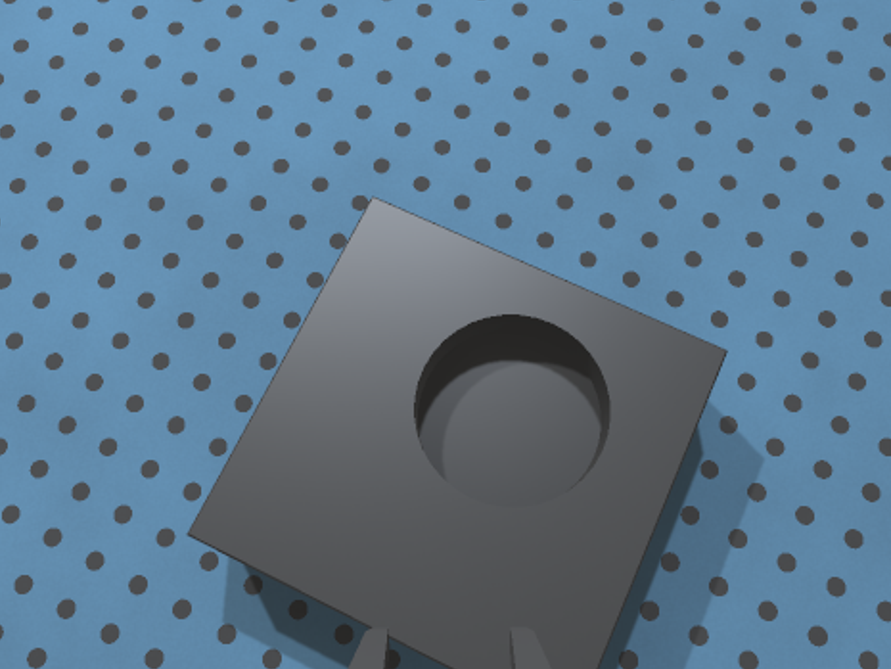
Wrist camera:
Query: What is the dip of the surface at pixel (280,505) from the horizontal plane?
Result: about 0 deg
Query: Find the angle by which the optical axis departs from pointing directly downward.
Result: about 17 deg
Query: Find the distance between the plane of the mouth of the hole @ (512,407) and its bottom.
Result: about 1.0cm
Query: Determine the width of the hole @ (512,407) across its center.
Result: about 3.8cm
